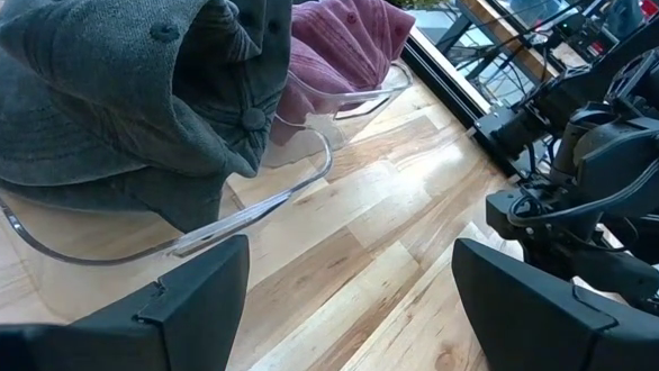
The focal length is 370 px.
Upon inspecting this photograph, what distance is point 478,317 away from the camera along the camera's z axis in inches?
3.63

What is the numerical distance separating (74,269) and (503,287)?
0.24 m

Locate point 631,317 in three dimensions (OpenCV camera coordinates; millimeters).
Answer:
(52, 23, 62)

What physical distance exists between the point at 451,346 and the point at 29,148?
357mm

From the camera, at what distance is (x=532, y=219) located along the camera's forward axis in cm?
34.1

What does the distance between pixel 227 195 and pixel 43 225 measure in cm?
12.7

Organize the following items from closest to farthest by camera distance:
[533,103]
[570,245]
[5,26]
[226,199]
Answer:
[5,26] < [226,199] < [570,245] < [533,103]

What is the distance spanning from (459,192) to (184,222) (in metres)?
0.41

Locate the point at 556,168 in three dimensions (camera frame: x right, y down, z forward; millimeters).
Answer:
(234, -18, 375)

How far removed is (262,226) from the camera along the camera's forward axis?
30.9cm

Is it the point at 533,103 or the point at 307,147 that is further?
the point at 533,103

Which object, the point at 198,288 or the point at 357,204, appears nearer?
the point at 198,288

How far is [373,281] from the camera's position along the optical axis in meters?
0.34

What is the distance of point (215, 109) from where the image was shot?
25.1cm

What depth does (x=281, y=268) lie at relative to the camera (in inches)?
11.58

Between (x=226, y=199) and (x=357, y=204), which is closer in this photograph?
(x=226, y=199)

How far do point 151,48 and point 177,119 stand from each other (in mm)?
25

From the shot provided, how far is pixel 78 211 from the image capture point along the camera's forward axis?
0.24 metres

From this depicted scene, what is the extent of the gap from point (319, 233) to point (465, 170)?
31.9 cm

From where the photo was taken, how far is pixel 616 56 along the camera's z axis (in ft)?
1.62

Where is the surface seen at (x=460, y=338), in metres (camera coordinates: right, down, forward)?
(0.128, 0.150, 0.352)

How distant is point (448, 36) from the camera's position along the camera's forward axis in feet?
4.92

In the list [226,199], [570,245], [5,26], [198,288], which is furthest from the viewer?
[570,245]
